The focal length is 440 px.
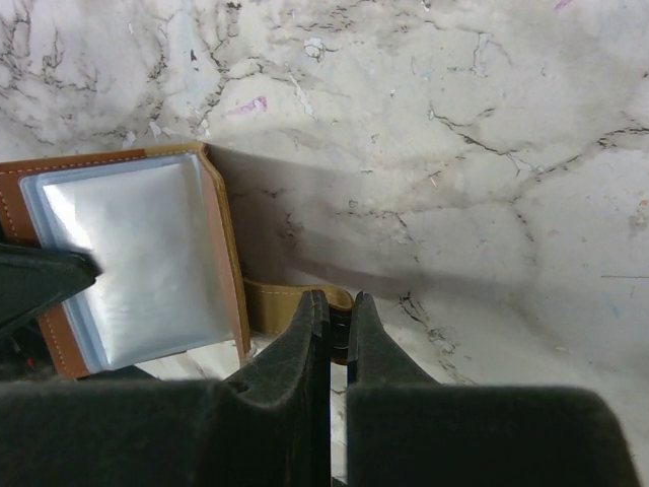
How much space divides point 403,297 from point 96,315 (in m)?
0.137

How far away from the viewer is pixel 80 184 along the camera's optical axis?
18.5cm

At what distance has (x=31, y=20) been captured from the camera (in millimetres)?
242

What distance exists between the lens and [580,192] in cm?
12.1

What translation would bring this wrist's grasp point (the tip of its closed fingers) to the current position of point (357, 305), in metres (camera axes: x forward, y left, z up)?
(-0.024, -0.002, 0.002)

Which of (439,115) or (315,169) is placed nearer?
(439,115)

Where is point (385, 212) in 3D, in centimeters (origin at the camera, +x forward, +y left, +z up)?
(16.1, -2.3, 1.1)

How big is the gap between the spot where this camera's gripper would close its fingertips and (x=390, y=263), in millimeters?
29

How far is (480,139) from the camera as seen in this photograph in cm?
13.3

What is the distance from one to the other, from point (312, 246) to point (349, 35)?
0.272 feet

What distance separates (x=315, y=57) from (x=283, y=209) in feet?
0.207

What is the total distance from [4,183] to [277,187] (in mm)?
105

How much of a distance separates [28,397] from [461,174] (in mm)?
129

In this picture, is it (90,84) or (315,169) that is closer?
(315,169)

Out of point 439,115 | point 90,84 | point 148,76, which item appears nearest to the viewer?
point 439,115

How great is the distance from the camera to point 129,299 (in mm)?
205

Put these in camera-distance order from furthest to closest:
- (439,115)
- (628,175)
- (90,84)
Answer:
(90,84), (439,115), (628,175)

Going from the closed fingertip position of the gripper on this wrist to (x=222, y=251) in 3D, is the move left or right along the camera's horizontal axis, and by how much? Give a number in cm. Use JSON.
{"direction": "left", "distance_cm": 5.0}

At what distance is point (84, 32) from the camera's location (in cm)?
22.1

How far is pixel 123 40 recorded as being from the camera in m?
0.208

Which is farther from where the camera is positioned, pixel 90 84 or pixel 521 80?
pixel 90 84

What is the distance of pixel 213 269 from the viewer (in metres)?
0.205

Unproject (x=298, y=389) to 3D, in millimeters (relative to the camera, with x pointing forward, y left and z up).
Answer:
(71, 4, -24)

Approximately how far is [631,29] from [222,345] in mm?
231

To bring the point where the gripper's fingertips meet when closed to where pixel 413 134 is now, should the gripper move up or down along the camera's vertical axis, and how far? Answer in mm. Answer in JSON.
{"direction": "up", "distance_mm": 56}

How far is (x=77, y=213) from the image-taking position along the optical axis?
189 millimetres

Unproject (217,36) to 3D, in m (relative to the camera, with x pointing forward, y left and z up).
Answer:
(0.176, 0.042, 0.082)
